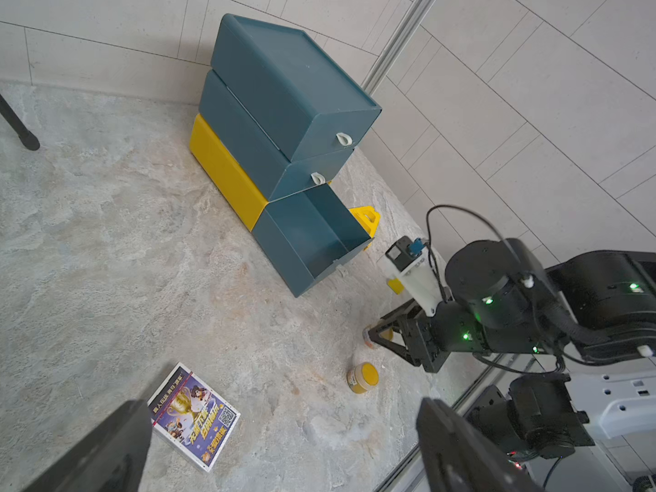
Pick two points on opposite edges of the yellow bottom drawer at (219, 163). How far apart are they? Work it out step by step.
Actual span ≈ 18.3 cm
Edge pixels: (193, 128), (258, 216)
Span in the image = √((258 − 193)² + (216 − 128)²) = 109 px
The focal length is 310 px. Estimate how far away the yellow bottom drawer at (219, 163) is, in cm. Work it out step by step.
Depth = focal length × actual span / span in the image = 310 × 18.3 / 109 = 52.0 cm
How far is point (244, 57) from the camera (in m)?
0.404
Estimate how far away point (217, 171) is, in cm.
50.5
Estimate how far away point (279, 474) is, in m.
0.325
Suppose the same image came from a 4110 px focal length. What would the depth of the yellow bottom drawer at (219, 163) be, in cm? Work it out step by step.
Depth = focal length × actual span / span in the image = 4110 × 18.3 / 109 = 690.0 cm
